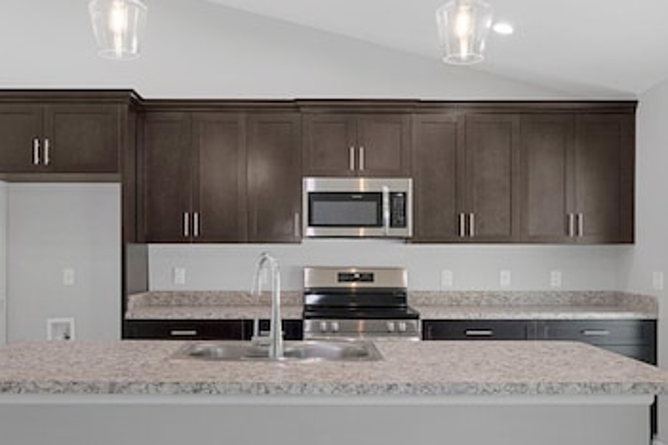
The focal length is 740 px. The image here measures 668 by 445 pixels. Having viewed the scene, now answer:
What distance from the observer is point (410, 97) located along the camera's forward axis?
5.40 meters

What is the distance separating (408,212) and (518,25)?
1456 mm

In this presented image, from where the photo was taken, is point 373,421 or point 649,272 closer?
point 373,421

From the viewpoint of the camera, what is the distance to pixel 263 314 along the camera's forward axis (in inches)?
190

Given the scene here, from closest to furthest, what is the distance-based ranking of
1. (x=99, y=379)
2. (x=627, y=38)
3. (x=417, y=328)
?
1. (x=99, y=379)
2. (x=627, y=38)
3. (x=417, y=328)

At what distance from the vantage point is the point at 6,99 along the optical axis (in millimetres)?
4722

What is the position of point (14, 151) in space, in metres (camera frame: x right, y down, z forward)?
(-2.08, -0.46, 4.74)

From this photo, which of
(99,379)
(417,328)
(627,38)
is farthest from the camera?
(417,328)

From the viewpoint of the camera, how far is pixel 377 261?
5.45m

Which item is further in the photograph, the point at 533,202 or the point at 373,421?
the point at 533,202

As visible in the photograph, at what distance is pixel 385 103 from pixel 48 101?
224cm

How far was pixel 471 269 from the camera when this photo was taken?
17.9 ft

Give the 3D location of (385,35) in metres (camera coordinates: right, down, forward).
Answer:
(0.35, -1.28, 5.09)

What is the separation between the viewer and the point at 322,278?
5.34m

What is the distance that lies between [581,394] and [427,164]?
9.76 feet

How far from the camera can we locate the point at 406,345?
3066mm

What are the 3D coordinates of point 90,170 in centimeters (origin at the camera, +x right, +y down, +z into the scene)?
(-158, -34, 474)

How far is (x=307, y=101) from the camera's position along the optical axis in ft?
16.8

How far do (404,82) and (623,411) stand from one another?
3.44 metres

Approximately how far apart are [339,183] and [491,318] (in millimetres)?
1362

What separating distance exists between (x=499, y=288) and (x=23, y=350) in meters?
3.58

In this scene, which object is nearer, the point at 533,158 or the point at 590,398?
the point at 590,398

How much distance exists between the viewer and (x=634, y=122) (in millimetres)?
5183
